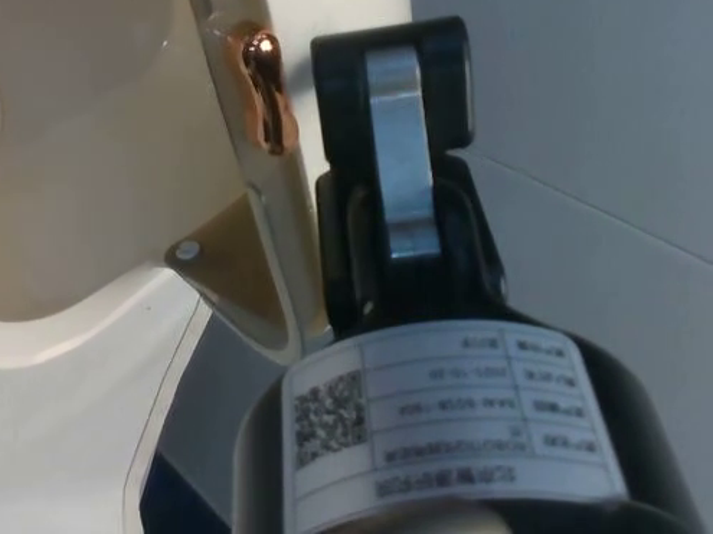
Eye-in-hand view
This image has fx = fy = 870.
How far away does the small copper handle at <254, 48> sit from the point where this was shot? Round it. Around 24 cm.
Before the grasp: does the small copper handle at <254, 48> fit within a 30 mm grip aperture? Yep.
